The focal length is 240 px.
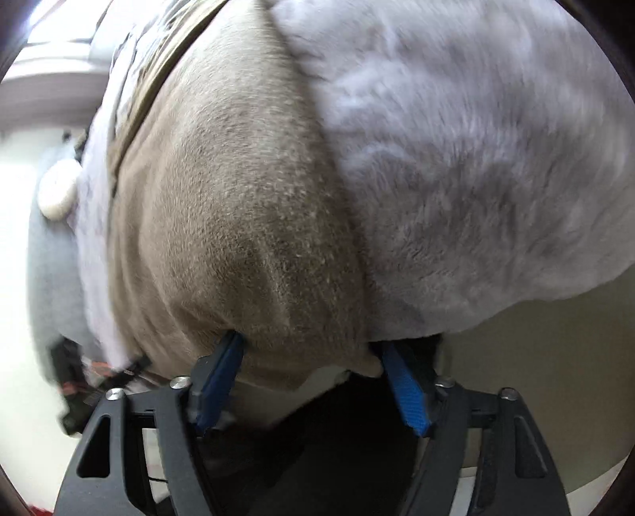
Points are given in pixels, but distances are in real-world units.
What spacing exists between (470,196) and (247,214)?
70 mm

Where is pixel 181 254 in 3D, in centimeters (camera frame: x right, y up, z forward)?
(-5.8, 0.8, 9.8)

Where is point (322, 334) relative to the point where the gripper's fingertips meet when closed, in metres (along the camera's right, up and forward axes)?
(0.003, 0.013, -0.041)

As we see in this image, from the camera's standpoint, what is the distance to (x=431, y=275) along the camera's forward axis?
0.256 ft

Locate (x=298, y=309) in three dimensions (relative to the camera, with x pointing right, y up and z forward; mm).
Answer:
(-5, -13, 84)

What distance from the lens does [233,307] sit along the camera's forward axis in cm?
9.4

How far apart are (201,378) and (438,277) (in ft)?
0.301

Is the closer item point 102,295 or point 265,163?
point 265,163

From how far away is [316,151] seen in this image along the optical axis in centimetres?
7.1

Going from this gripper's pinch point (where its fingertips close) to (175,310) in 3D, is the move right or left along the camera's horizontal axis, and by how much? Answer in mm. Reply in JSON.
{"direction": "left", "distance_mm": 74}

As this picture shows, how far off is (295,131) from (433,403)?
0.330 ft

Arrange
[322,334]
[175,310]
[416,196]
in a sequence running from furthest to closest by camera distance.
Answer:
[175,310]
[322,334]
[416,196]

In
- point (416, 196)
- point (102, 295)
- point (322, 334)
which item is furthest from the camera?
point (102, 295)

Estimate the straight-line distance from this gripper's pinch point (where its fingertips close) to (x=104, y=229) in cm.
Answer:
50.2

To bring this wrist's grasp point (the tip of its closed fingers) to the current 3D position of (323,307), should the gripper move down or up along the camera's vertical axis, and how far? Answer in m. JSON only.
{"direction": "up", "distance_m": 0.024}

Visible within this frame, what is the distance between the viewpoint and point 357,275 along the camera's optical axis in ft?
0.270

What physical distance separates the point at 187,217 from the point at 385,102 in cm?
8.7

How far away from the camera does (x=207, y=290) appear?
0.094 metres

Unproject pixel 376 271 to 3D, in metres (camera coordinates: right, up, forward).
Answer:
(0.023, 0.000, 0.085)

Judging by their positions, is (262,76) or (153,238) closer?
(262,76)

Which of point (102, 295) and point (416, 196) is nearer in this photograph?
point (416, 196)

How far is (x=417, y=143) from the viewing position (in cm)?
6.2

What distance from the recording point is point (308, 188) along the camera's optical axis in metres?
0.071

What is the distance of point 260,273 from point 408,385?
0.219 feet

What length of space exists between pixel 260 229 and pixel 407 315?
0.206ft

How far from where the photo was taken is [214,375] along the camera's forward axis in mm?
78

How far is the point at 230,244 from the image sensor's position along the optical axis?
79 millimetres
